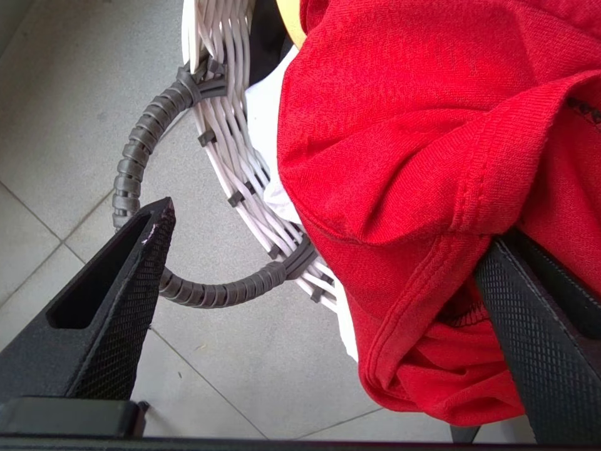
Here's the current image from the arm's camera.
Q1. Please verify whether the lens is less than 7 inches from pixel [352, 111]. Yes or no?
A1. yes

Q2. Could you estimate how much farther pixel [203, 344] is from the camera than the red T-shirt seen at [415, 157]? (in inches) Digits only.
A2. 25.2

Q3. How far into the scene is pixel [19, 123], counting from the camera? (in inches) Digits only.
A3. 23.7

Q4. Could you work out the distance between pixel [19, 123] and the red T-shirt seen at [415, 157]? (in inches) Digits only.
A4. 27.2

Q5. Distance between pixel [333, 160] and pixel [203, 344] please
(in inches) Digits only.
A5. 27.4

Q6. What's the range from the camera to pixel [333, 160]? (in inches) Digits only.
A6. 4.6

